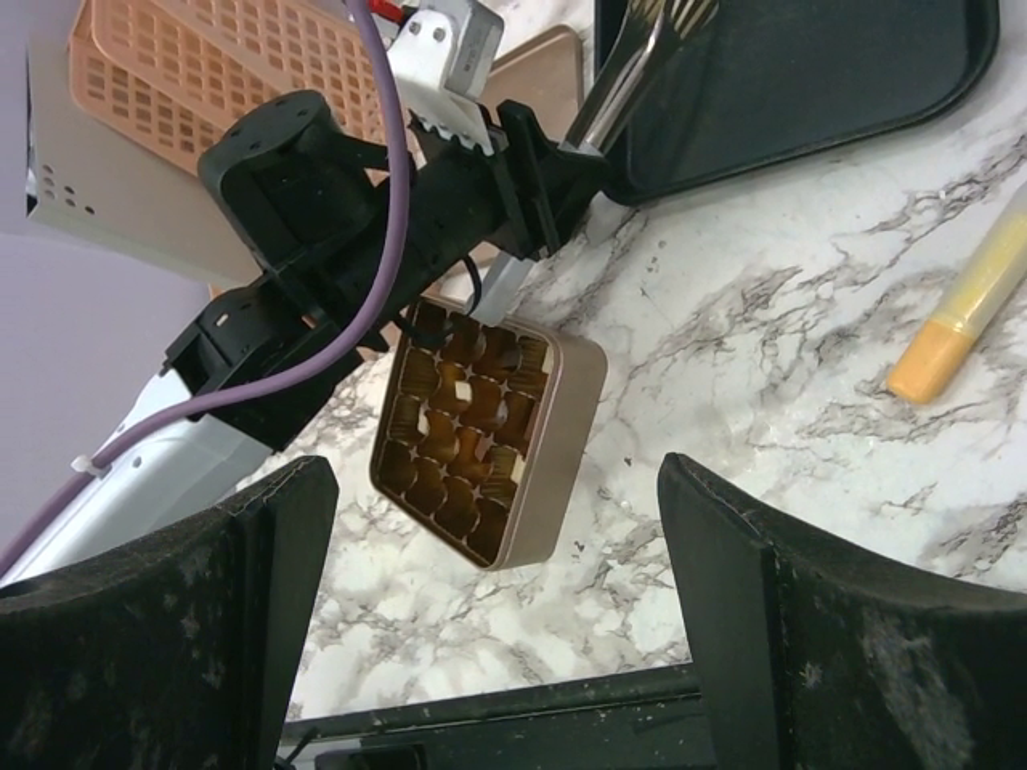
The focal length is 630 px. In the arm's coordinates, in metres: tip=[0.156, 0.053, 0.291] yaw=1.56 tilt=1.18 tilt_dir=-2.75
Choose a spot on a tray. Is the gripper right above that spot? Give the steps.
Tray: pixel (787, 79)
Where the gripper would land: (860, 473)
Error right in the picture ≈ -0.017 m
Error up in the picture ≈ 0.246 m
Picture right, in the arm's axes = (cos(yaw), sin(yaw)) = (cos(1.56), sin(1.56)) = (0.011, 1.000)
Picture up, in the arm's axes = (-sin(yaw), cos(yaw)) = (-1.000, 0.011)
Move = error right * picture right + error up * picture up = -0.017 * (0.011, 1.000) + 0.246 * (-1.000, 0.011) = (-0.246, -0.014) m
Target = tip + move = (0.156, 0.053) + (-0.246, -0.014) = (-0.090, 0.039) m
Length of the move = sqrt((-0.246)^2 + (-0.014)^2) = 0.246 m
Lined up (within 0.02 m)? 0.246 >= 0.02, so no
